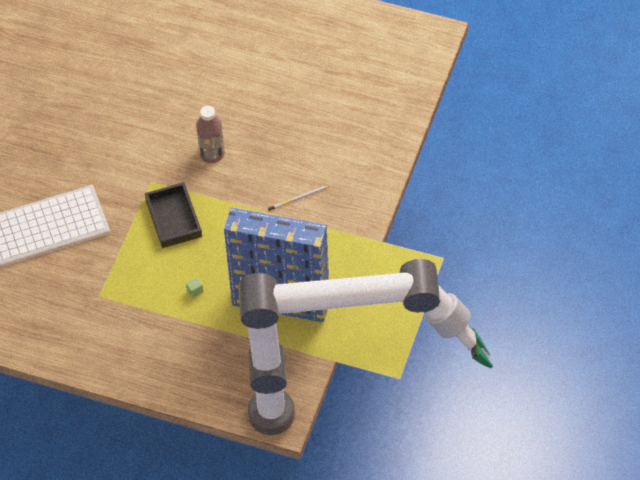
- What is the distance between the camera and the bottle at (210, 136)?
- about 4.91 m
- Report the depth value at the tray at (173, 215).
- about 4.91 m
- depth from camera for the box at (276, 252)
- about 4.57 m
- Can you measure the box at (276, 252) to the tray at (173, 215)?
- about 0.42 m
- What is the Euclidean distance between the spot at pixel (154, 106) and the bottle at (210, 136)?
- about 0.23 m
